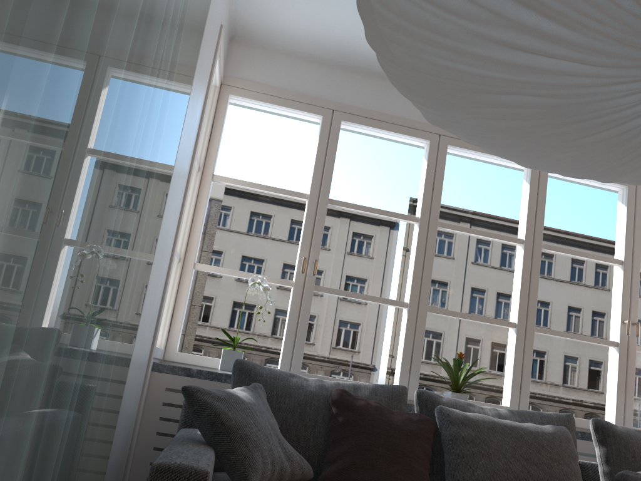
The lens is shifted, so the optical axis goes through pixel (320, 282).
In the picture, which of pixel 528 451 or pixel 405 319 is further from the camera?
pixel 405 319

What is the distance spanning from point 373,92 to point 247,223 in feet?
192

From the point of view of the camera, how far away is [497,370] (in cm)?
5018

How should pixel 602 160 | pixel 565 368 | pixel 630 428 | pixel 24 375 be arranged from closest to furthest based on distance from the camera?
pixel 24 375
pixel 602 160
pixel 630 428
pixel 565 368

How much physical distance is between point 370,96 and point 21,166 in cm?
290

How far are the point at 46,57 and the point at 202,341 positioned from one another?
198 feet

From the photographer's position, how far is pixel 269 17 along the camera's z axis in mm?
3110

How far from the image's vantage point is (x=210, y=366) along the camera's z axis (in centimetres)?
301

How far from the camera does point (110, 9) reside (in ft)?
3.55

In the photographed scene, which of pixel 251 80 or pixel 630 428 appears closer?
pixel 630 428

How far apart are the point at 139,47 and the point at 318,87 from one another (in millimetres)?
2178

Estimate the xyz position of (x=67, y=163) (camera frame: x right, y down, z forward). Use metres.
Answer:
(-0.46, -0.22, 1.01)

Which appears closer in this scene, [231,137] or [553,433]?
[553,433]

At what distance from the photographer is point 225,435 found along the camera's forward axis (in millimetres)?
1909

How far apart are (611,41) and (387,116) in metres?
2.57

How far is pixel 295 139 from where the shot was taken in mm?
29876

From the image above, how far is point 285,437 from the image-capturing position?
7.51 feet

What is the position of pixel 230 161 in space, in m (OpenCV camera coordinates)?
(-4.96, -6.63, 30.38)

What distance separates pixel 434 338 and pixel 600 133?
52.9 meters

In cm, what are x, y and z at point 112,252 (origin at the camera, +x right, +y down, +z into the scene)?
(-55, -8, 147)

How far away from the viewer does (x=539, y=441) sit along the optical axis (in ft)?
7.99

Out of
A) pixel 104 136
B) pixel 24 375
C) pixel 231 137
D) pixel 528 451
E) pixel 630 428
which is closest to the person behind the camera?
pixel 24 375

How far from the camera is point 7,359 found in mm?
903
